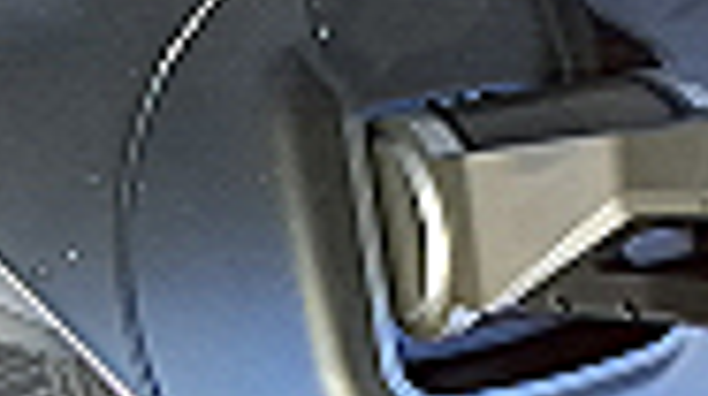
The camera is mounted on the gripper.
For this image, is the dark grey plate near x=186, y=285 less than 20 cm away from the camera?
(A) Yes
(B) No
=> (B) No
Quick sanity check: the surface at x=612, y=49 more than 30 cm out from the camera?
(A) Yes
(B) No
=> (A) Yes
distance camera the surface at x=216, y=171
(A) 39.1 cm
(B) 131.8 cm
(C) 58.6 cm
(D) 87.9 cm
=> (A) 39.1 cm
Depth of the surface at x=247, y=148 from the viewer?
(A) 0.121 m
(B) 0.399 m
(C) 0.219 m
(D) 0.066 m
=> (B) 0.399 m
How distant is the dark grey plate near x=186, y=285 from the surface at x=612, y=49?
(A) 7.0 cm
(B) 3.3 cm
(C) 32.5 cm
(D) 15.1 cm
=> (C) 32.5 cm
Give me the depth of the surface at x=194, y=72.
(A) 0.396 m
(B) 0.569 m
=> (A) 0.396 m
